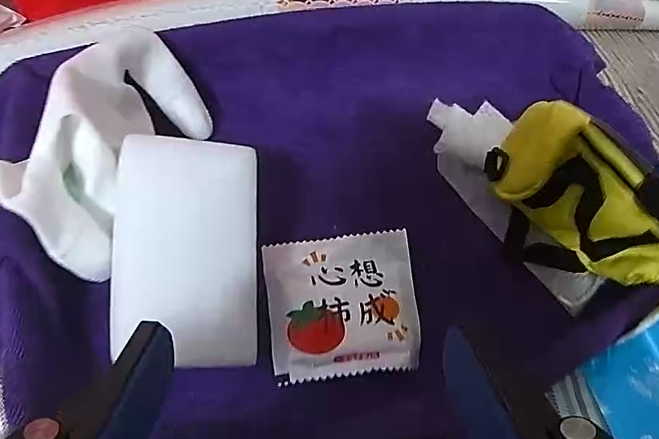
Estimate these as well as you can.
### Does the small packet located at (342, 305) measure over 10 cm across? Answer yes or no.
No.

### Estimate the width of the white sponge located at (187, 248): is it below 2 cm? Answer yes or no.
No.

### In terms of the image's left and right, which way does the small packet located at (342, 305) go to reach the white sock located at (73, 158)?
left

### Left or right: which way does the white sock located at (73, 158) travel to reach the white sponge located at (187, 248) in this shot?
right

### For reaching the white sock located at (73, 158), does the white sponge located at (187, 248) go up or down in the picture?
up

